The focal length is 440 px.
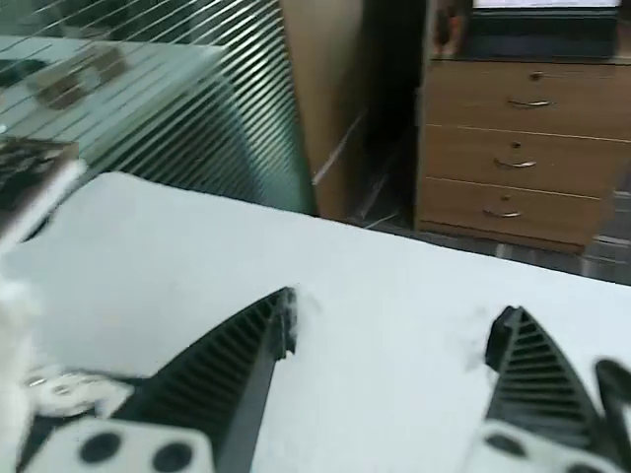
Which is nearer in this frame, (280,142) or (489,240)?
(280,142)

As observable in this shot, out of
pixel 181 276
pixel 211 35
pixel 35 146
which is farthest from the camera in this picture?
pixel 211 35

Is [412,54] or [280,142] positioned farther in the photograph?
[412,54]

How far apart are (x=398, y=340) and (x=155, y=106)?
0.681 meters

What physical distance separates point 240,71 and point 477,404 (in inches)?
35.06

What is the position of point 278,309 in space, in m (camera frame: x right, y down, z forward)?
(-0.013, 0.020, 0.121)

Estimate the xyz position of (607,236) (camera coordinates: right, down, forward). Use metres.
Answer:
(0.892, -0.003, 1.405)

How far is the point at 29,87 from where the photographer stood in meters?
0.669

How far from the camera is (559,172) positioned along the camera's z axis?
1216mm

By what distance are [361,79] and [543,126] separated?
642 mm

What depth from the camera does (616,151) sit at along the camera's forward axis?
1121 mm

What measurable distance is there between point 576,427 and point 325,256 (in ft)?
1.505

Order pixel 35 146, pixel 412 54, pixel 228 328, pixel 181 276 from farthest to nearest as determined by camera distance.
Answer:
pixel 412 54, pixel 181 276, pixel 35 146, pixel 228 328

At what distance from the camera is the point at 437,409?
0.386 metres

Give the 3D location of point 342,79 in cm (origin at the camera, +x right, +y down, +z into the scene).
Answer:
(5.6, -49.9, 140.7)

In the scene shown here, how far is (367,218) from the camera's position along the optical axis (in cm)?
158.3

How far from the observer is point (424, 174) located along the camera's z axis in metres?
1.374

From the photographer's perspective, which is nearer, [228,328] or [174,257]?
[228,328]

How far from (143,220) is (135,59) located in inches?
13.48

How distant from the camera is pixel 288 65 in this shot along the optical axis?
1.146 meters

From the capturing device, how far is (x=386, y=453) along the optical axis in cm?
36.7

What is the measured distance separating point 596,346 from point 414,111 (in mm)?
1665

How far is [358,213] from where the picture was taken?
1606mm
